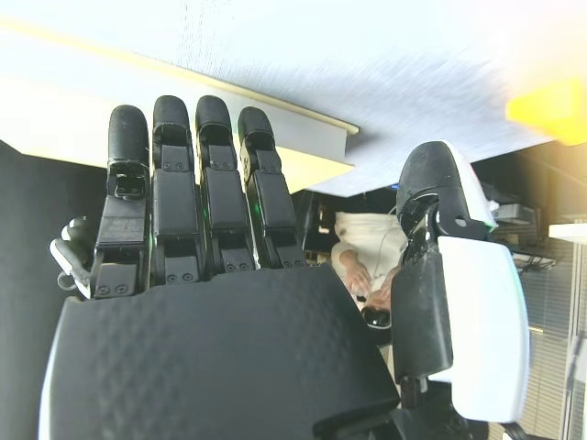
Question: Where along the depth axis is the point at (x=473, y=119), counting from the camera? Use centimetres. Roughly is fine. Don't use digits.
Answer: Nineteen centimetres

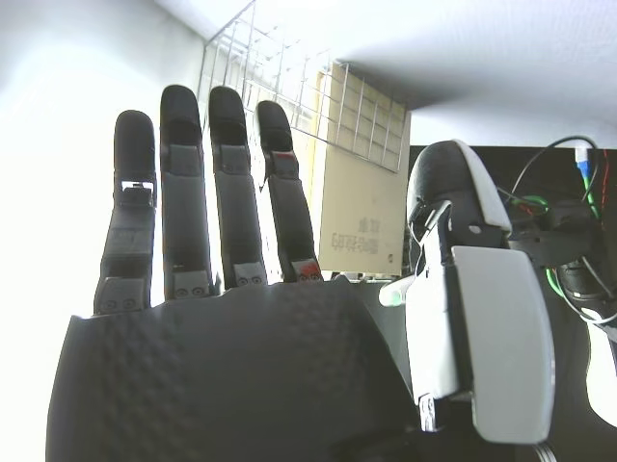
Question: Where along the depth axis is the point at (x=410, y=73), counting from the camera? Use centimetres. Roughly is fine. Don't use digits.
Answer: Thirty-four centimetres

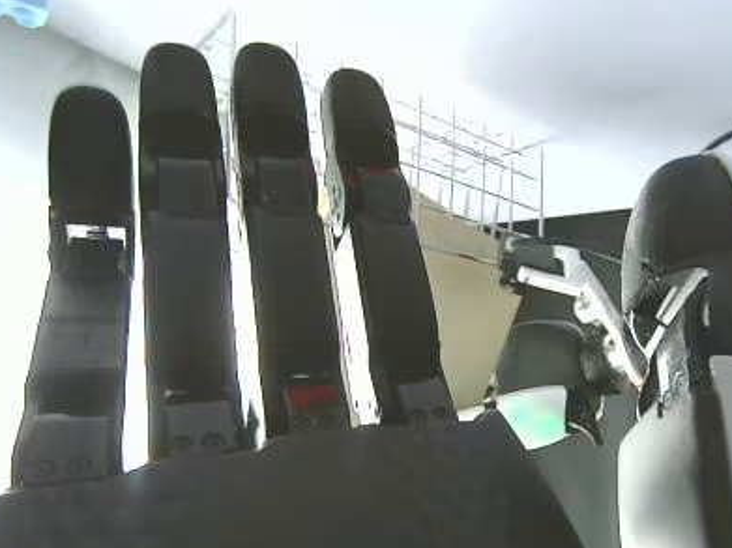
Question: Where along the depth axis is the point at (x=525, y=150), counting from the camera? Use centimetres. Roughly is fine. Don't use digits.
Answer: Forty-five centimetres

